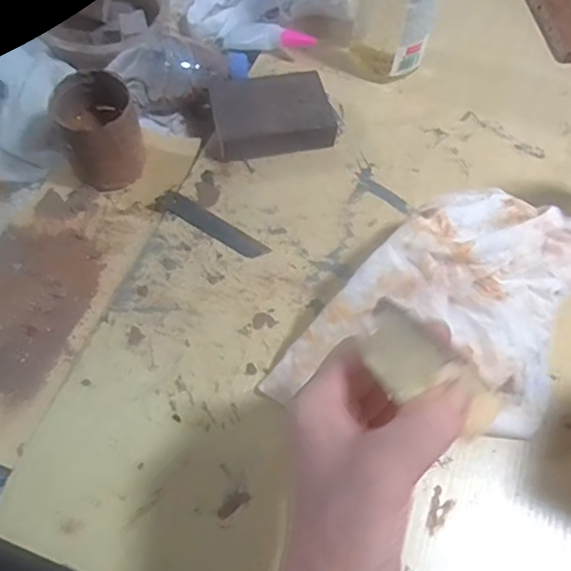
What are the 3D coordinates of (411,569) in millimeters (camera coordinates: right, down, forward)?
(76, 171, 348)

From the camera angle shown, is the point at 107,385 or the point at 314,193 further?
the point at 314,193

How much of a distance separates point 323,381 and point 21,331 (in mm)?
259

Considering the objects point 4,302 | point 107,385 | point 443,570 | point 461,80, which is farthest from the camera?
point 461,80

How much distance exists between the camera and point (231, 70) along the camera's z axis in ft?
1.667

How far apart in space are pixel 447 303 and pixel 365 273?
0.059 m

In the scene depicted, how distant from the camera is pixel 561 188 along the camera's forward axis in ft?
1.646

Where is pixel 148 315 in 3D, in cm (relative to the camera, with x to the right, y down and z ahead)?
(-9.9, 2.1, 41.6)

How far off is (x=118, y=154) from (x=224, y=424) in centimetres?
22.8

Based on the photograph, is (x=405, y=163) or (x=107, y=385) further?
(x=405, y=163)

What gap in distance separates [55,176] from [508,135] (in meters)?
0.401

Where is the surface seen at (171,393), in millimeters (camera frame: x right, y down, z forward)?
(-77, 73, 389)

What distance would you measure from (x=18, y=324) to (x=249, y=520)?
0.216m

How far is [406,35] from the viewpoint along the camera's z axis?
510mm

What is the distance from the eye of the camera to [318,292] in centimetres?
43.4

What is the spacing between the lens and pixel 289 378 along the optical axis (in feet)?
1.265

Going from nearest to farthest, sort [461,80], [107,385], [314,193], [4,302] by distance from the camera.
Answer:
[107,385] < [4,302] < [314,193] < [461,80]

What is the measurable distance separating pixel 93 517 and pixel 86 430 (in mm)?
54

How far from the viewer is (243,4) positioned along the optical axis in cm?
58.2

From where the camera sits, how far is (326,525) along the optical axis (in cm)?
22.4

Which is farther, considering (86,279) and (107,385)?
(86,279)

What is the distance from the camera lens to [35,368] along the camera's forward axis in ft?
1.321

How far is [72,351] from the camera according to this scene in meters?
0.412
